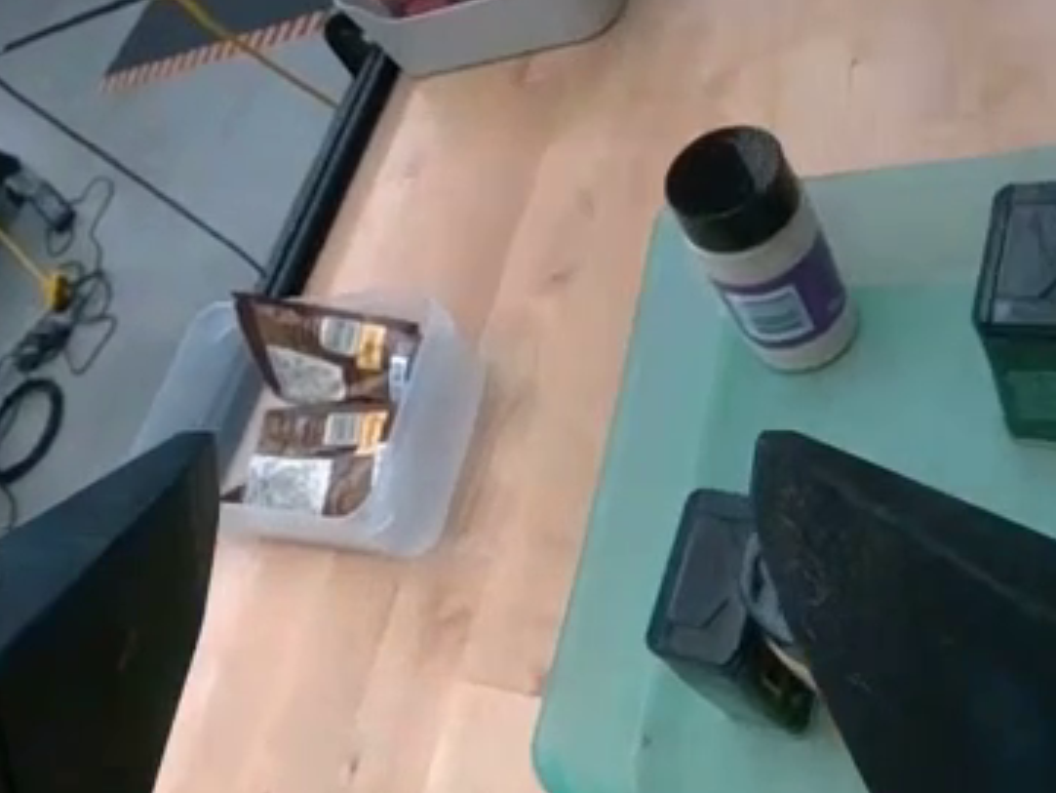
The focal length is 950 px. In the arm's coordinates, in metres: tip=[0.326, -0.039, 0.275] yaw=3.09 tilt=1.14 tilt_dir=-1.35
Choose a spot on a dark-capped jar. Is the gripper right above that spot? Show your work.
Dark-capped jar: at (756, 247)
Going straight down, the gripper lands: below the picture
Error right in the picture ≈ 0.030 m
Error up in the picture ≈ 0.192 m
Picture right, in the arm's axes = (cos(yaw), sin(yaw)) = (cos(3.09), sin(3.09)) = (-0.999, 0.052)
Picture up, in the arm's axes = (-sin(yaw), cos(yaw)) = (-0.052, -0.999)
Move = error right × picture right + error up × picture up = 0.030 × (-0.999, 0.052) + 0.192 × (-0.052, -0.999) = (-0.040, -0.190) m
Target = tip + move = (0.326, -0.039) + (-0.040, -0.190) = (0.286, -0.229) m
Distance to move = √((-0.040)² + (-0.190)²) = 0.194 m
Lined up (within 0.02 m)? 0.194 ≥ 0.02, so no
